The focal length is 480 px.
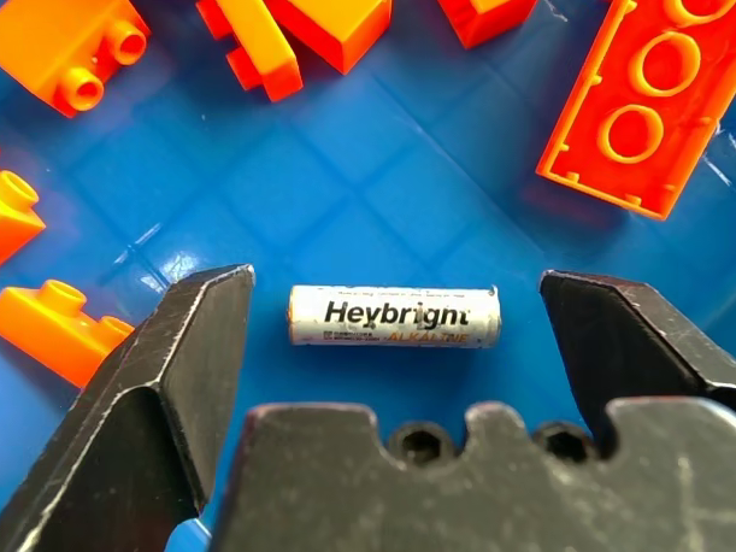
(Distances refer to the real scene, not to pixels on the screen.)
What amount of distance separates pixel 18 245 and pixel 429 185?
0.10 m

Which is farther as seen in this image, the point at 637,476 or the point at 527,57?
the point at 527,57

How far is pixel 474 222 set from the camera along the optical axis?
11.5 cm

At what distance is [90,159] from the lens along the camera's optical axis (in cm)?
11.5

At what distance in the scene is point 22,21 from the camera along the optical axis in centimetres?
10.2

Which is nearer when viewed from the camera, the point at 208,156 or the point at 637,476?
the point at 637,476

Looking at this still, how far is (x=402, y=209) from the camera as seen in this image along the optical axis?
4.51 inches

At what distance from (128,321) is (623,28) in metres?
0.13

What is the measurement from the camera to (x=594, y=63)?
0.10 metres

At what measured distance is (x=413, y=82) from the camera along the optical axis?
0.12m

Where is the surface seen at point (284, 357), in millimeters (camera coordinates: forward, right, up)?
(111, -19, -19)

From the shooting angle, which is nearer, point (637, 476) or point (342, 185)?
point (637, 476)

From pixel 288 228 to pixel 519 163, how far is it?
0.192 ft

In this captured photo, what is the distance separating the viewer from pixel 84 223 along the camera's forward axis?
11.3 centimetres

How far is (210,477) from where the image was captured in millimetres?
72

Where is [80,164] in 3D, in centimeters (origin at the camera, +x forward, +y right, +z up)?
(11.5, -7.1, 2.7)

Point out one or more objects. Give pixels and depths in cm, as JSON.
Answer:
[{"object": "batteries", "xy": [394, 317], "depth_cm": 10.3}]
